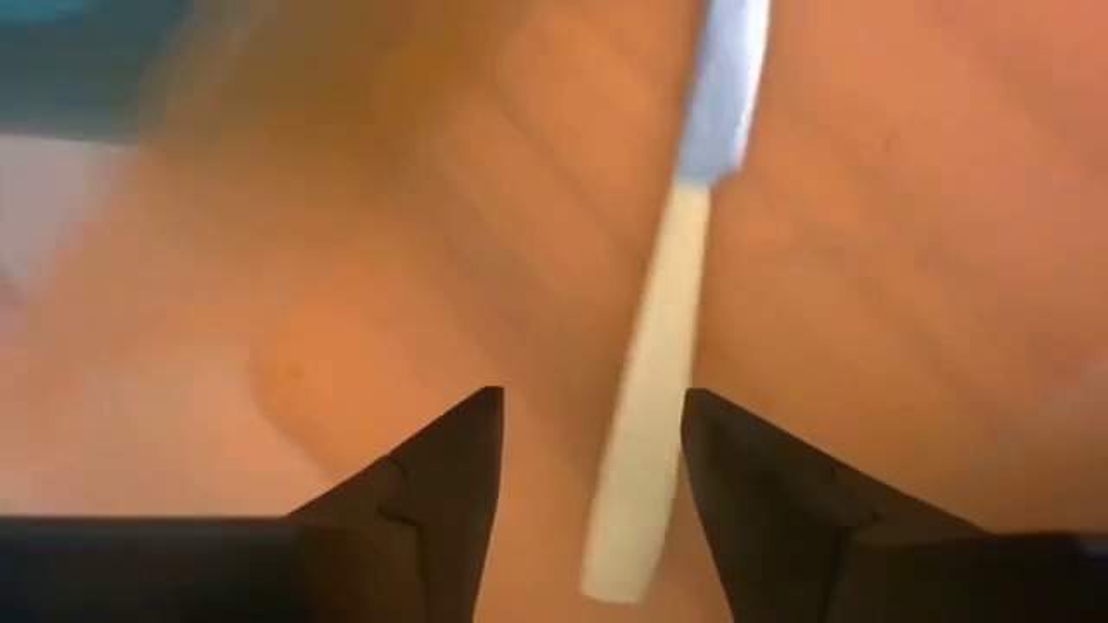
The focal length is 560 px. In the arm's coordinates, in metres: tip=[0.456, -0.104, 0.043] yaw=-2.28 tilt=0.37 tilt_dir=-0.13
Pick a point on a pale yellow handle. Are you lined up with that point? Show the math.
Pale yellow handle: at (653, 416)
Going straight down, the gripper lands at: (622, 377)
Gap right in the image ≈ 0.008 m
Gap up in the image ≈ -0.010 m
Image right, in the arm's axes = (cos(yaw), sin(yaw)) = (cos(-2.28), sin(-2.28)) = (-0.651, -0.759)
Image up, in the arm's axes = (-sin(yaw), cos(yaw)) = (0.759, -0.651)
Move = gap right × image right + gap up × image up = 0.008 × (-0.651, -0.759) + (-0.010) × (0.759, -0.651) = (-0.013, 0.000) m
Goal = tip + move = (0.456, -0.104) + (-0.013, 0.000) = (0.443, -0.104) m
Distance to move = √((-0.013)² + 0.000²) = 0.013 m
Lined up (within 0.02 m)? 0.013 < 0.02, so yes
